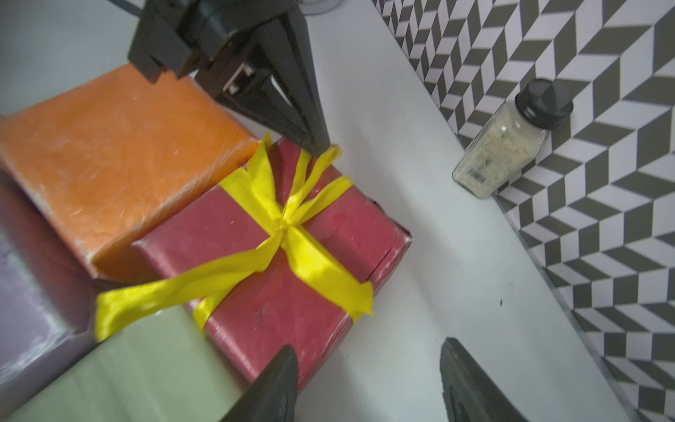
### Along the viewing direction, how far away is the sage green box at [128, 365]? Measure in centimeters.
The depth is 14.4 centimeters.

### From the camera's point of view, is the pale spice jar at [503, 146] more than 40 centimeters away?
No

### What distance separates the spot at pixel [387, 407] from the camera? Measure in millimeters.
It's about 208 millimeters away.

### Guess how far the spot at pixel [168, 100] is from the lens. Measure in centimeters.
19.6 centimeters from the camera.

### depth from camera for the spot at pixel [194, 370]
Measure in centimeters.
Around 14.8 centimeters.

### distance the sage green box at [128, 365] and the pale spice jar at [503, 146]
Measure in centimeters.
Looks like 35.0 centimeters.

